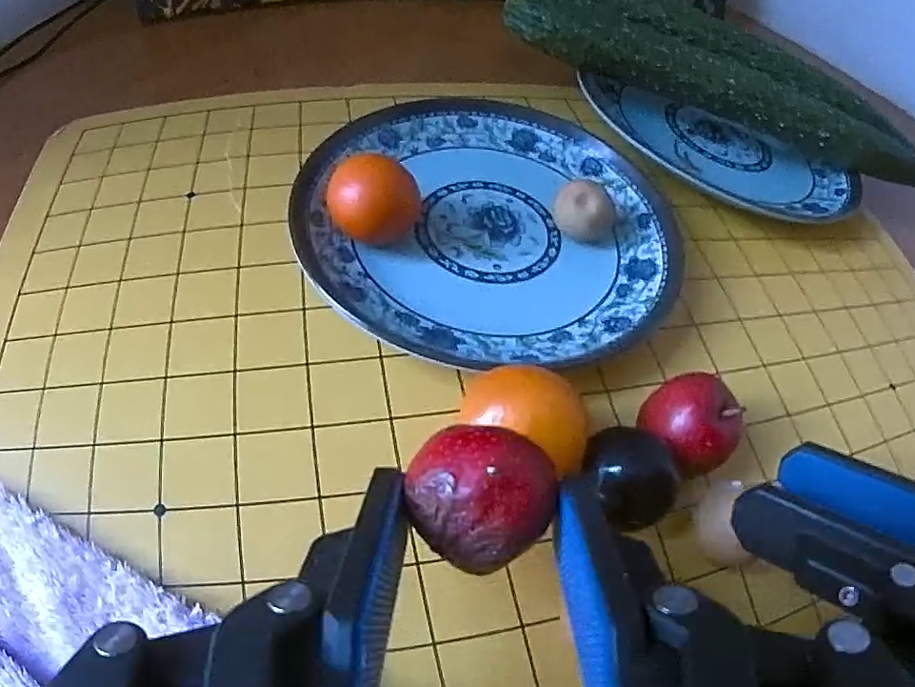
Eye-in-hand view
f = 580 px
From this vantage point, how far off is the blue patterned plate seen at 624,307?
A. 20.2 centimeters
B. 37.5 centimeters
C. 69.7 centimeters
A. 20.2 centimeters
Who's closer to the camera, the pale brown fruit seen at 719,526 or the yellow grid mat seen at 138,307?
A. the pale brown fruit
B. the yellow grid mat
A. the pale brown fruit
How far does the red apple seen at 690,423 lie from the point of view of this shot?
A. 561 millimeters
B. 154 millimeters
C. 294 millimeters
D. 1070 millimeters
B. 154 millimeters
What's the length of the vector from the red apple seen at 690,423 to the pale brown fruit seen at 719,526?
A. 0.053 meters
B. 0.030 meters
B. 0.030 meters
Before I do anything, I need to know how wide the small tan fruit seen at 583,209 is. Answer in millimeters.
26 millimeters.
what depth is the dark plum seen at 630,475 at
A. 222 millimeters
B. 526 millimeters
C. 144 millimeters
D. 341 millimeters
C. 144 millimeters
